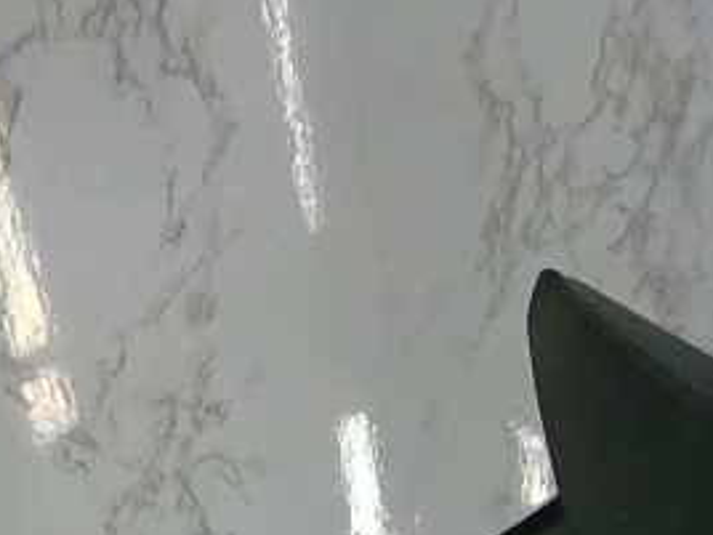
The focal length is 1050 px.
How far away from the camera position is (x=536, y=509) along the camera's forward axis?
1.671 ft

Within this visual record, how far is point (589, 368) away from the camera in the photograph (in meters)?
0.130

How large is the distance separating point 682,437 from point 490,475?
0.385 m

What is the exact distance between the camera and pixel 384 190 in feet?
1.302

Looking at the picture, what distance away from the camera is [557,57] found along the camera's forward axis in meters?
0.437

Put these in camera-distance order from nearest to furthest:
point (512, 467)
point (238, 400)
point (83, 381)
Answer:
point (83, 381), point (238, 400), point (512, 467)

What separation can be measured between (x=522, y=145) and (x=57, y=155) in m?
0.205

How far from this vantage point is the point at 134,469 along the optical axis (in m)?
0.359

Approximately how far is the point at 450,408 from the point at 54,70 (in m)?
0.230

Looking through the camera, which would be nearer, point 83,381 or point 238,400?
point 83,381

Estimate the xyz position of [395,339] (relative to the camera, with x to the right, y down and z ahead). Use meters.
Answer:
(0.014, 0.028, 0.421)

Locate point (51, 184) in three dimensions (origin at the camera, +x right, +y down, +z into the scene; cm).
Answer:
(-9.3, -2.5, 31.1)

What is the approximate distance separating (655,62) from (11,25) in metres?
0.301

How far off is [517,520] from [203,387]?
0.198 meters

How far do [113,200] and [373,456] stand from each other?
0.165 meters

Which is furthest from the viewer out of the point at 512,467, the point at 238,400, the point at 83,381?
the point at 512,467

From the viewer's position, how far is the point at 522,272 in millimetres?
459

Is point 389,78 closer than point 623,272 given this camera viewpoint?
Yes

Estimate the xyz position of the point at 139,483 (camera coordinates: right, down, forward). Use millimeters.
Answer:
(-75, 74, 362)

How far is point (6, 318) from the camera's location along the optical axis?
31.3 cm

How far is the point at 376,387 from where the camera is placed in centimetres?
42.1

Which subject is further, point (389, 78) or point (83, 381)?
point (389, 78)

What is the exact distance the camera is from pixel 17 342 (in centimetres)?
31.8
